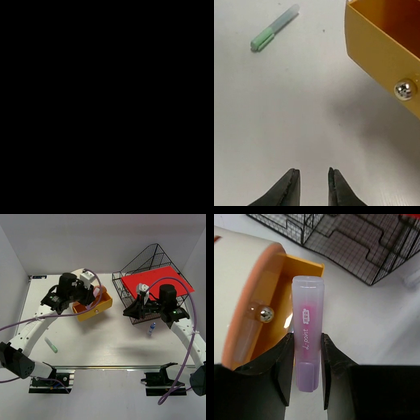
Prompt: Along the viewing direction, how far away is the spot at 233,123 in inches?
Response: roughly 20 in

Prompt: Tell me how far into the scene the spot at 267,103 sits, measured from the camera. Give it in inches.
Response: roughly 20 in

Prompt: Which has the lower depth value, the spot at 384,68 or the spot at 220,27?
Response: the spot at 384,68

